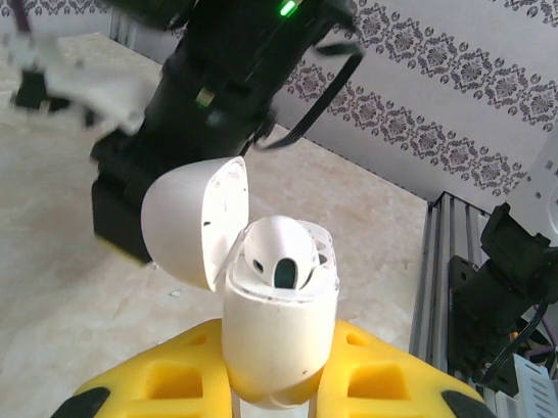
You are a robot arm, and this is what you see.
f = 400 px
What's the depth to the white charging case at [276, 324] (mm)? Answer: 64 mm or so.
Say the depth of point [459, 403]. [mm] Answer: That's 60 mm.
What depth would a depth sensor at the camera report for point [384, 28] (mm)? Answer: It's roughly 665 mm from the lens.
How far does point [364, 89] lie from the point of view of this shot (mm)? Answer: Roughly 720 mm.
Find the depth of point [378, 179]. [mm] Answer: Around 691 mm.
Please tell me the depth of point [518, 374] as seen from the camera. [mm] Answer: 427 mm.
